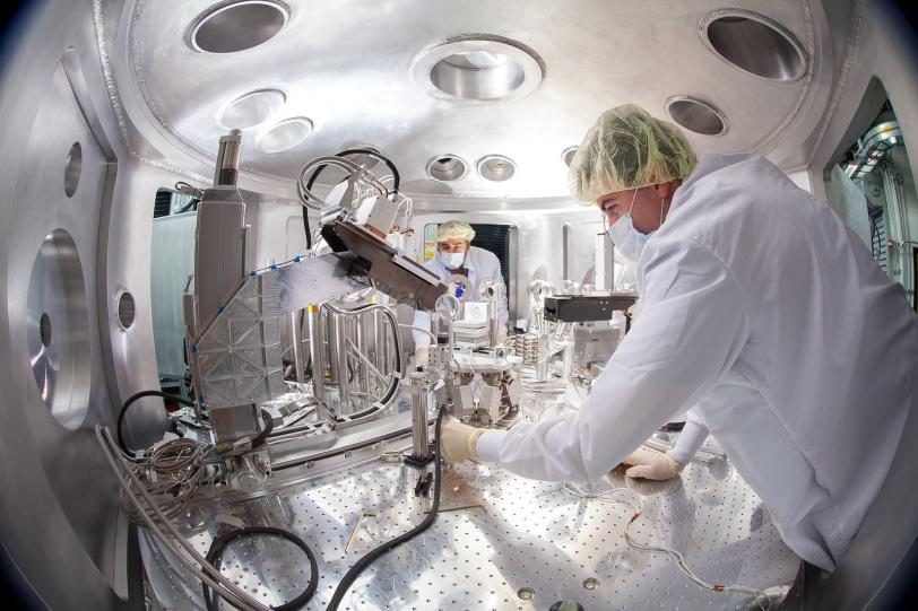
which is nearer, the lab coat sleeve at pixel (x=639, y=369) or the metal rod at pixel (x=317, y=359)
the lab coat sleeve
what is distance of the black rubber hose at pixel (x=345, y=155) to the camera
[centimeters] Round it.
around 131 centimetres
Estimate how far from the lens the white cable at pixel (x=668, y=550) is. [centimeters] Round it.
around 93 centimetres
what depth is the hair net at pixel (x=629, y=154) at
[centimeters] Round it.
around 102 centimetres
